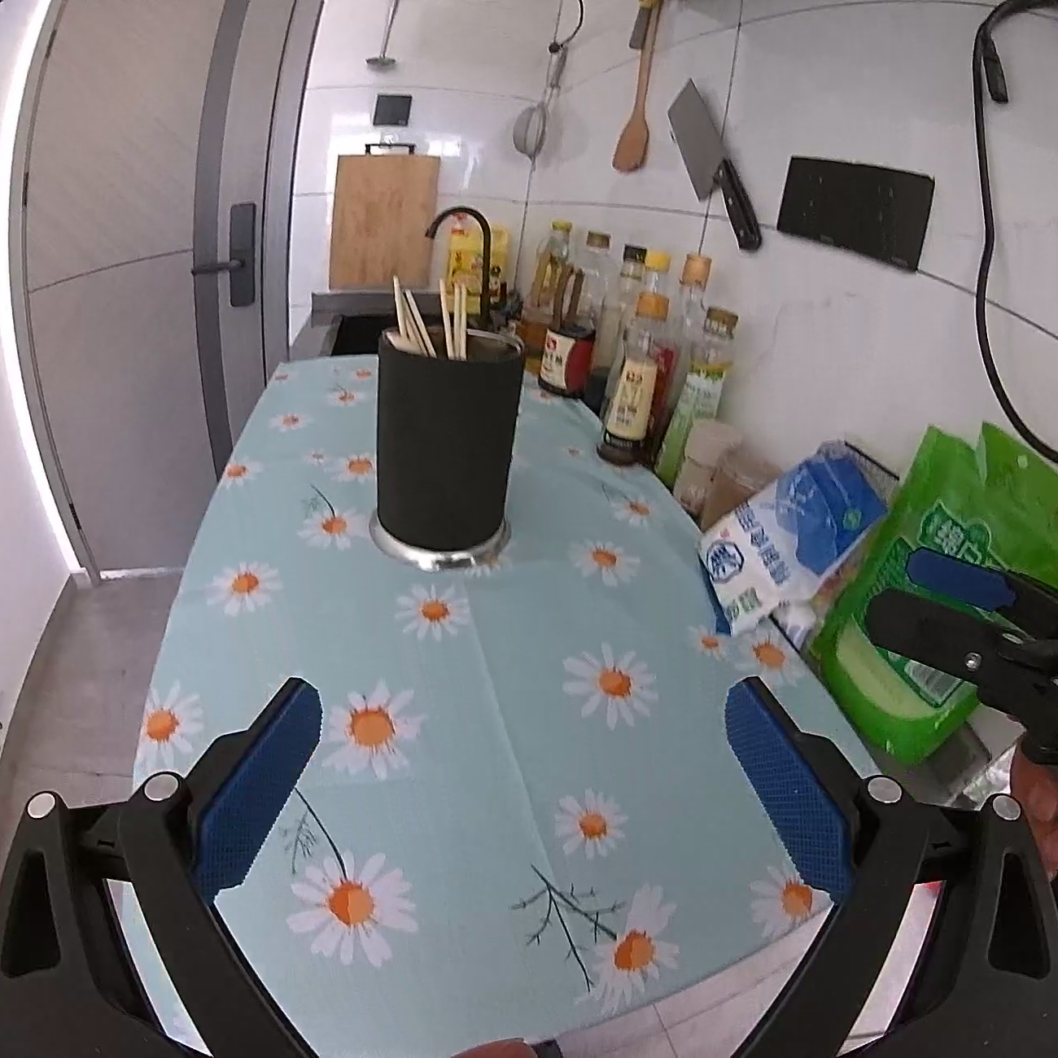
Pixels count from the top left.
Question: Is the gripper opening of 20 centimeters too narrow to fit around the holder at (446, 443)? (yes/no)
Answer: No

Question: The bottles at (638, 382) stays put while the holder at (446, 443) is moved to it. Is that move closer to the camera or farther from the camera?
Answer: Farther

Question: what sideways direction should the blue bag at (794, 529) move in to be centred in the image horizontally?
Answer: Left

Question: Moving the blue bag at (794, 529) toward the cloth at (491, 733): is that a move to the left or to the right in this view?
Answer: Left

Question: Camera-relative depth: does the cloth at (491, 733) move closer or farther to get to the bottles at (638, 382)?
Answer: Farther

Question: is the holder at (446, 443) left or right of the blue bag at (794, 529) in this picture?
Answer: Left

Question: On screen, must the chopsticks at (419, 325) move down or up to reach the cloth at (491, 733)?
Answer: Down

